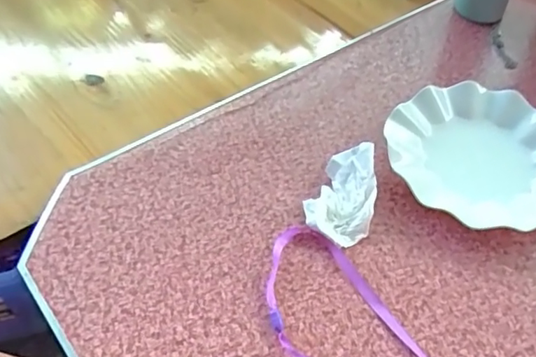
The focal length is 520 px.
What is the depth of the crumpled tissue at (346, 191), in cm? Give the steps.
Opposite edges: (345, 150), (345, 248)
True size: about 8.9 cm
Size in the image = 248 - 150 = 98 px
Distance from the camera = focal length * true size / size in the image = 520 * 8.9 / 98 = 47.2 cm
